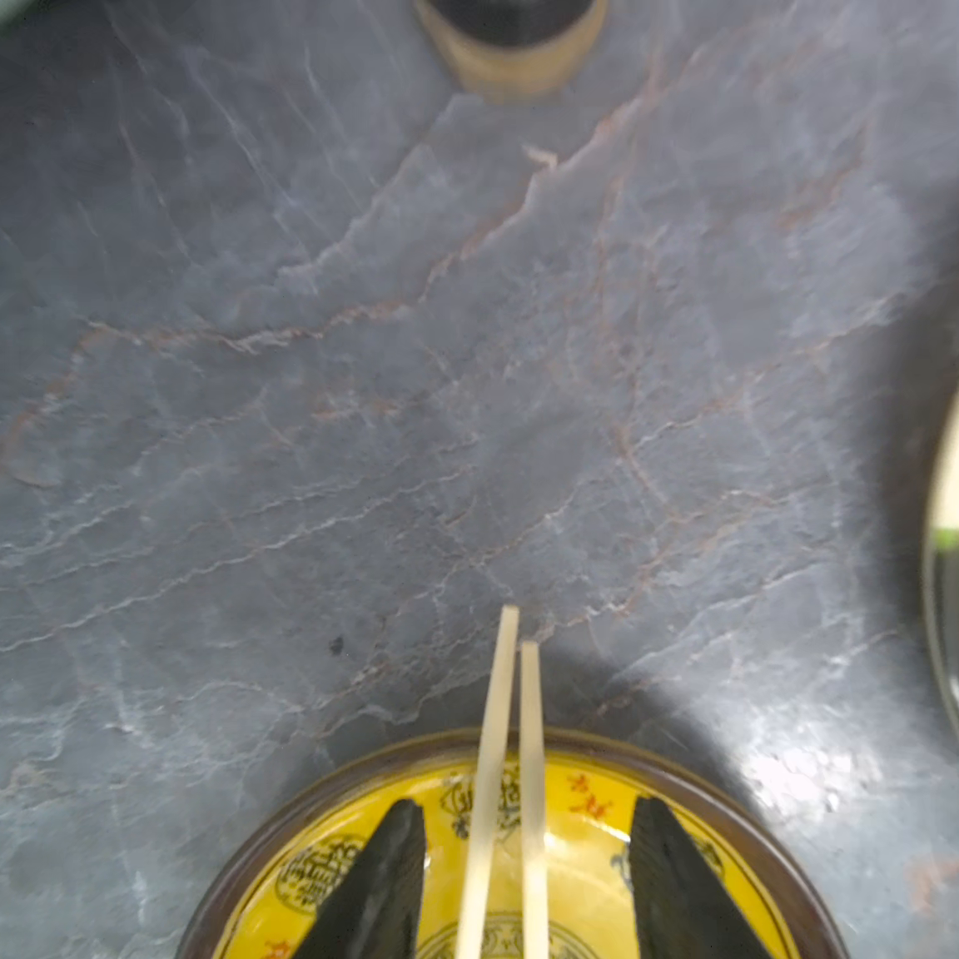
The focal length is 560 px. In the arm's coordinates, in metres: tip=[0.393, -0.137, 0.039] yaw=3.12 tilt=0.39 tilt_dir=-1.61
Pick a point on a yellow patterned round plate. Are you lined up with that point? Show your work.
Yellow patterned round plate: at (283, 872)
Spot straight below the gripper: (524, 756)
Gap right in the image: about -0.051 m
Gap up in the image: about -0.024 m
Image right, in the arm's axes = (cos(yaw), sin(yaw)) = (cos(3.12), sin(3.12)) = (-1.000, 0.022)
Image up, in the arm's axes = (-sin(yaw), cos(yaw)) = (-0.022, -1.000)
Move = gap right * image right + gap up * image up = -0.051 * (-1.000, 0.022) + (-0.024) * (-0.022, -1.000) = (0.052, 0.023) m
New position = tip + move = (0.393, -0.137) + (0.052, 0.023) = (0.445, -0.114) m
Distance to move = sqrt(0.052^2 + 0.023^2) = 0.057 m
Lined up (within 0.02 m)? 0.057 >= 0.02, so no
